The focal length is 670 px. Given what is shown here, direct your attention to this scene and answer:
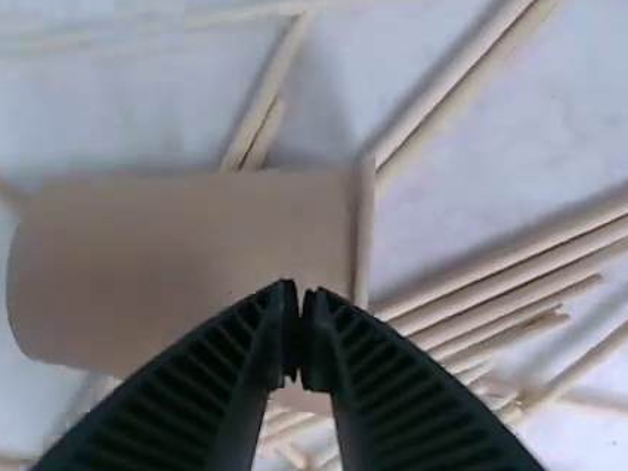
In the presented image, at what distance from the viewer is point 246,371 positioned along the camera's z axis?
0.359 feet

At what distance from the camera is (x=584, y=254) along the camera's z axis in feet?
0.72

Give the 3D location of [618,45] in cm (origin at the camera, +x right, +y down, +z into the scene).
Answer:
(9.2, -5.8, 20.2)

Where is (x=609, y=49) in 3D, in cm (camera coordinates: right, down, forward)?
(9.0, -5.7, 20.3)

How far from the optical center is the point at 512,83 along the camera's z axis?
0.680 ft

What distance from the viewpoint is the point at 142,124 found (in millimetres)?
216

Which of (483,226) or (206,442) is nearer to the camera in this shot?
(206,442)

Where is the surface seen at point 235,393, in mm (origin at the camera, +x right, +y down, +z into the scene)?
(-12, 24, 105)

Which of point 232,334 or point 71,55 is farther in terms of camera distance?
point 71,55

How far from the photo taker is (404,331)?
0.23 meters

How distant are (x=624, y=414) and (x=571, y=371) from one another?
26 millimetres

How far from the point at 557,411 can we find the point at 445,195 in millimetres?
89

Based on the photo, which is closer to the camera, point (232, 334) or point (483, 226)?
point (232, 334)

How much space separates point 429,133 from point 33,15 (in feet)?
0.42

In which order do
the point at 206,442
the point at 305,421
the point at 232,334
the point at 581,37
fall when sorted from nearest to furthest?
1. the point at 206,442
2. the point at 232,334
3. the point at 581,37
4. the point at 305,421

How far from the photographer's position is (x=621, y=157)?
0.697 feet

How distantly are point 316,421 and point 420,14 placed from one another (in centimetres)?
14.2

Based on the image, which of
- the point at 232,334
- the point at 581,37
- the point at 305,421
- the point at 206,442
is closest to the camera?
the point at 206,442

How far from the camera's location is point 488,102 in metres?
0.21

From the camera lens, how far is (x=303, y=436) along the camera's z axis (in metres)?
0.25

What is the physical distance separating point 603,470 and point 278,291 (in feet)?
0.58

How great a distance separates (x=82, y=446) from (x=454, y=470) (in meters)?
0.05

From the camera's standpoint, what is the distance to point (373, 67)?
208mm
